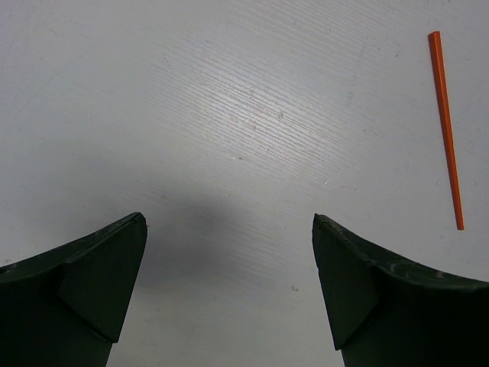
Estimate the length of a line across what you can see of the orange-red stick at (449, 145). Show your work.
Real span: about 18.7 cm
Opposite edges: (433, 32), (461, 230)
Apparent span = sqrt((461 - 433)^2 + (230 - 32)^2) = 200 px
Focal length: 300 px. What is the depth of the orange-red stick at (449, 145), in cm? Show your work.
Depth = focal length * real span / apparent span = 300 * 18.7 / 200 = 28.1 cm
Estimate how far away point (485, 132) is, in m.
0.282
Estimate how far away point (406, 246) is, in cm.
28.7
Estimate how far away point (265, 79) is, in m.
0.257
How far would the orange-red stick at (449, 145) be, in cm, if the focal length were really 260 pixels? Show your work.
Depth = focal length * real span / apparent span = 260 * 18.7 / 200 = 24.3 cm
